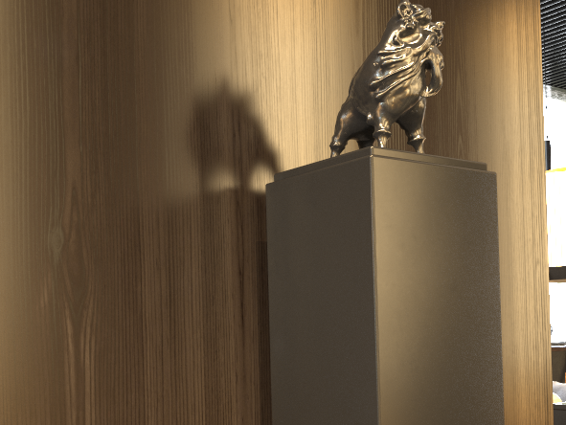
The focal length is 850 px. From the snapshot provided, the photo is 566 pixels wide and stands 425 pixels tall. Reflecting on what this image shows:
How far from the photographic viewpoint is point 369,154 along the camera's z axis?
1099mm

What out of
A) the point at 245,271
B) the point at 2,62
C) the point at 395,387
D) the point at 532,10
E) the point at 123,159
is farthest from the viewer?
the point at 532,10

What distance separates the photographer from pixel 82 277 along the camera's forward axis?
3.76 ft

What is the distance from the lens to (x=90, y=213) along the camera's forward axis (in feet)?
3.82

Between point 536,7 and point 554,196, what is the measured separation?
15.6 inches

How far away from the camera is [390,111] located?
118cm

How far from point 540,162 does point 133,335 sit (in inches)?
38.2

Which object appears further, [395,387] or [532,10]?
[532,10]

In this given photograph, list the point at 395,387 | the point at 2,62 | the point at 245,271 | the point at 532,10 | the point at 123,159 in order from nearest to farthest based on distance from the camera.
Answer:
the point at 395,387 → the point at 2,62 → the point at 123,159 → the point at 245,271 → the point at 532,10

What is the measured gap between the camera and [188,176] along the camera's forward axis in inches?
49.6

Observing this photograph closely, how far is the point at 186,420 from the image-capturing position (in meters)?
1.20

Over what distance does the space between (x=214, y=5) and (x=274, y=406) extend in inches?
23.8

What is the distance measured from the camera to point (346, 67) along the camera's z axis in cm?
147

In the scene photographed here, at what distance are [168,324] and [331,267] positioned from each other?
0.26 m

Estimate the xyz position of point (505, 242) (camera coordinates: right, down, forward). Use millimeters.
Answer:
(436, 58, 1652)

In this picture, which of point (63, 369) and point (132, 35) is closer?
point (63, 369)

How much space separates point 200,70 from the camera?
1297 millimetres

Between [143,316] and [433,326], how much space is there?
403 mm

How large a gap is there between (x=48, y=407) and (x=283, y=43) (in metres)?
0.67

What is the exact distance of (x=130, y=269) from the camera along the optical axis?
1.19m

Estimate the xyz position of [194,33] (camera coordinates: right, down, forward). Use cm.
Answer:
(-13, -26, 130)

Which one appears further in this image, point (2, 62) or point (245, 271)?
point (245, 271)

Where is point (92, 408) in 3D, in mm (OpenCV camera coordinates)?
(-255, 261, 1125)
